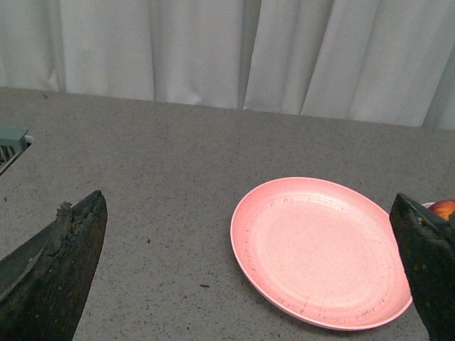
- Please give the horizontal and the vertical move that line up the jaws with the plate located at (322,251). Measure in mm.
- You'd go 127 millimeters to the right and 270 millimeters down.
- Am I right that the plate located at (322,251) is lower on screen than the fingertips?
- Yes.
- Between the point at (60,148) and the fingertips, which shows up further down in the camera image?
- In the camera image, the fingertips appear further down.
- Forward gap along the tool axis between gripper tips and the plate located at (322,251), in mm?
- 224 millimeters ahead.
